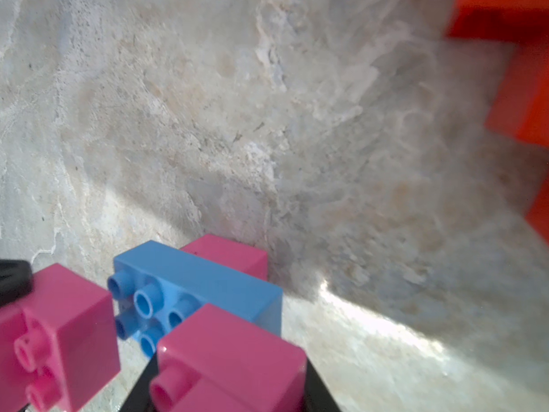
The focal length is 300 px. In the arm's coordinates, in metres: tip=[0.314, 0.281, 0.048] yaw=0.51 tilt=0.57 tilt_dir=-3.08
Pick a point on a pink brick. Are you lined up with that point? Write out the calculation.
Pink brick: at (25, 350)
Spot straight below the gripper: (281, 304)
Gap right in the image ≈ -0.046 m
Gap up in the image ≈ 0.013 m (measured parallel to the ground, though from here the point appears below the landing spot)
Image right, in the arm's axes = (cos(yaw), sin(yaw)) = (cos(0.51), sin(0.51)) = (0.873, 0.488)
Image up, in the arm's axes = (-sin(yaw), cos(yaw)) = (-0.488, 0.873)
Move = gap right × image right + gap up × image up = -0.046 × (0.873, 0.488) + 0.013 × (-0.488, 0.873) = (-0.047, -0.011) m
New position = tip + move = (0.314, 0.281) + (-0.047, -0.011) = (0.267, 0.270) m
Distance to move = √((-0.047)² + (-0.011)²) = 0.048 m
Lined up (within 0.02 m)? 0.048 ≥ 0.02, so no
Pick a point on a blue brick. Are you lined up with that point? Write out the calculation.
Blue brick: at (211, 285)
Spot straight below the gripper: (281, 304)
Gap right in the image ≈ -0.011 m
Gap up in the image ≈ 0.021 m
Image right, in the arm's axes = (cos(yaw), sin(yaw)) = (cos(0.51), sin(0.51)) = (0.873, 0.488)
Image up, in the arm's axes = (-sin(yaw), cos(yaw)) = (-0.488, 0.873)
Move = gap right × image right + gap up × image up = -0.011 × (0.873, 0.488) + 0.021 × (-0.488, 0.873) = (-0.020, 0.013) m
New position = tip + move = (0.314, 0.281) + (-0.020, 0.013) = (0.294, 0.294) m
Distance to move = √((-0.020)² + 0.013²) = 0.024 m
Lined up (within 0.02 m)? 0.024 ≥ 0.02, so no
